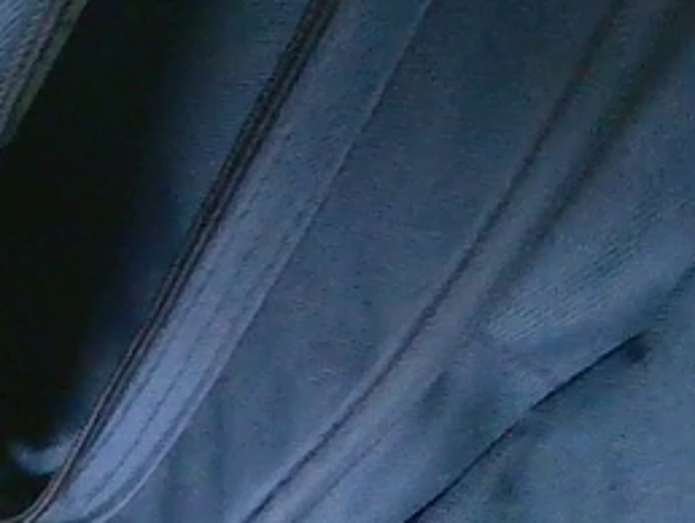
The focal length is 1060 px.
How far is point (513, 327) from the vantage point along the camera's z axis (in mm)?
151

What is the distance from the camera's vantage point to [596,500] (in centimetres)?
16.2

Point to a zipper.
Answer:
[257, 125]

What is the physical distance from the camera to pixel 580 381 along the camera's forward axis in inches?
6.22

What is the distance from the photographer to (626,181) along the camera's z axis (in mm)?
140

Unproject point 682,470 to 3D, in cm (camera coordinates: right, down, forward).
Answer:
(4.8, 3.0, 15.7)

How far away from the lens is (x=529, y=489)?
6.48 inches

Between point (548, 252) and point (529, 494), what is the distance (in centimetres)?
4.2

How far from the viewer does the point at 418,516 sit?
6.64 inches

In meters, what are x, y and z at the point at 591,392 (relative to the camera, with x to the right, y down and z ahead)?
(0.035, 0.019, 0.158)

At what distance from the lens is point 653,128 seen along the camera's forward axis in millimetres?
137

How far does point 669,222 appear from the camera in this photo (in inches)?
5.58
